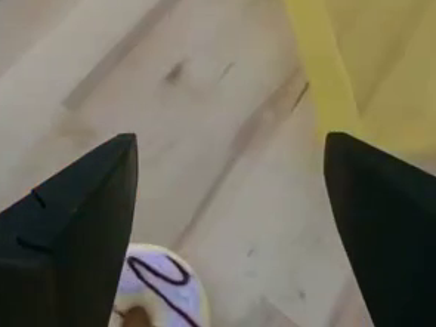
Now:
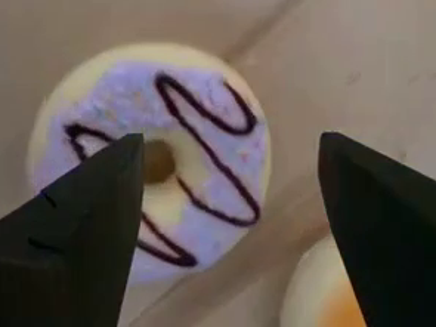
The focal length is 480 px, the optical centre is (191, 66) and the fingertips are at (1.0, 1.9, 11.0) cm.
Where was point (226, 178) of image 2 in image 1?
[178, 314]
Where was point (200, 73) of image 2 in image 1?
[153, 253]
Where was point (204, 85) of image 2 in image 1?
[156, 259]
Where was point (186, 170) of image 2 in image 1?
[156, 320]
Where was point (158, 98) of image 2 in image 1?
[130, 271]
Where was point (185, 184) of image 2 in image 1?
[155, 324]
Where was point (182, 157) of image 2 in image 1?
[152, 312]
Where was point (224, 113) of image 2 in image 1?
[169, 274]
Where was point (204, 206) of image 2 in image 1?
out of view
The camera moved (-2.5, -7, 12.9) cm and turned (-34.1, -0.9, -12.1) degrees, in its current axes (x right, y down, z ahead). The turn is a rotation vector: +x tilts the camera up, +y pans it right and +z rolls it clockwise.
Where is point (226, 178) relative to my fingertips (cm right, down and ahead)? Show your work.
In image 1: (178, 314)
Lens distortion: small
Without the rotation = (178, 314) rotated by (34.1, 0.9, 12.1) degrees = (169, 4)
Parallax in y = 4 - 178 = -174 px
Pixels from centre = 4 - 66 = -62 px
Depth = (focal length * move down - pixels from centre * move ahead) / parallax = (480 * (-7) - (-62) * 12.9) / (-174) = (-3360 - (-799.8)) / (-174) = -2560.2 / (-174) = 14.7 cm
Right of the camera = (x - centre x) * depth / focal length = (226 - 191) * 14.7 / 480 = 1.1 cm
Down from the camera = (y - centre y) * depth / focal length = (178 - 66) * 14.7 / 480 = 3.4 cm
From the fingertips = (right, down, depth) - fingertips = (1.1, 3.4, 14.7) - (1.0, 1.9, 11.0) = (0.1, 1.5, 3.7) cm
Between the fingers? no
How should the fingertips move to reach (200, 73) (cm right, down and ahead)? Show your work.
In image 1: (153, 253)
Lens distortion: small
Without the rotation = (153, 253) rotated by (34.1, 0.9, 12.1) degrees = (155, -52)
Parallax in y = -52 - 73 = -125 px
Pixels from centre = -52 - 66 = -118 px
Depth = (focal length * move down - pixels from centre * move ahead) / parallax = (480 * (-7) - (-118) * 12.9) / (-125) = (-3360 - (-1522.2)) / (-125) = -1837.8 / (-125) = 14.7 cm
Right of the camera = (x - centre x) * depth / focal length = (200 - 191) * 14.7 / 480 = 0.3 cm
Down from the camera = (y - centre y) * depth / focal length = (73 - 66) * 14.7 / 480 = 0.2 cm
From the fingertips = (right, down, depth) - fingertips = (0.3, 0.2, 14.7) - (1.0, 1.9, 11.0) = (-0.7, -1.7, 3.7) cm
Between the fingers? no
